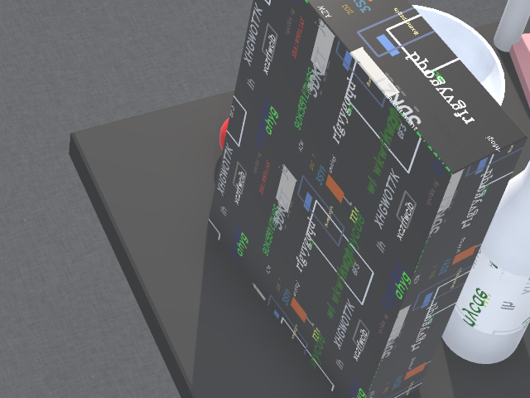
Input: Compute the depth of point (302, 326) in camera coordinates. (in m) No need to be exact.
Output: ~1.2m
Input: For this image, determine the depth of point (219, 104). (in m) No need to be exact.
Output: ~1.4m
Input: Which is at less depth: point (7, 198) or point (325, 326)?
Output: point (325, 326)
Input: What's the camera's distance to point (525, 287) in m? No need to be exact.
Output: ~1.2m
